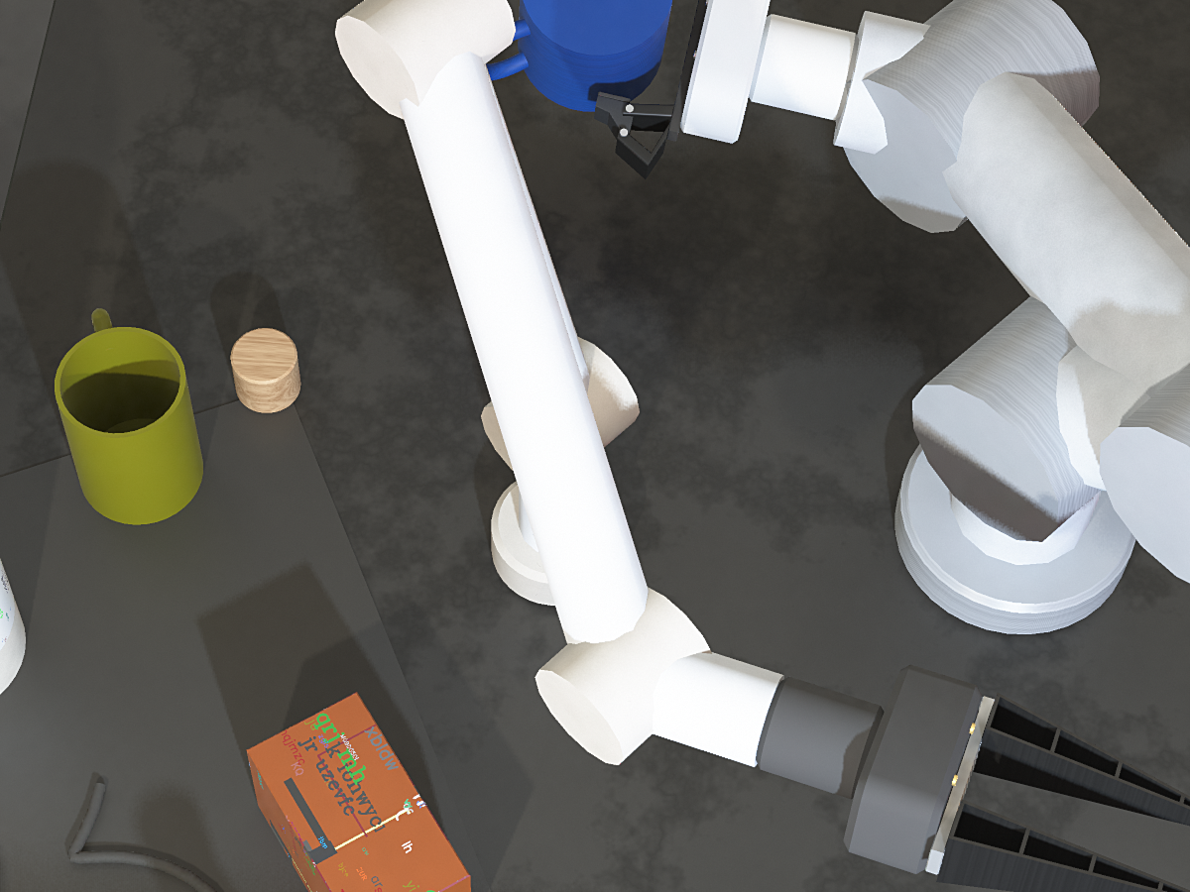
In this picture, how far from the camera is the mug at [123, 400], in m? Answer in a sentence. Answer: The distance between the camera and the mug at [123, 400] comes out to 1.57m.
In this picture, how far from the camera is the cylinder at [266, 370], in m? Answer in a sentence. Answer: The distance between the camera and the cylinder at [266, 370] comes out to 1.58m.
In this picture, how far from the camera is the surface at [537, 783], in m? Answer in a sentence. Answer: The distance between the camera and the surface at [537, 783] comes out to 1.49m.
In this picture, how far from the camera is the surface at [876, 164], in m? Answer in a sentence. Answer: The distance between the camera and the surface at [876, 164] comes out to 1.57m.
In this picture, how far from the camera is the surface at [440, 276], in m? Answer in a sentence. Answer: The distance between the camera and the surface at [440, 276] comes out to 1.66m.
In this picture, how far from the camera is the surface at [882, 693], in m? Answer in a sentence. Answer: The distance between the camera and the surface at [882, 693] comes out to 1.52m.
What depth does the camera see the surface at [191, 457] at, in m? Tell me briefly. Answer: The surface at [191, 457] sits 1.54m from the camera.
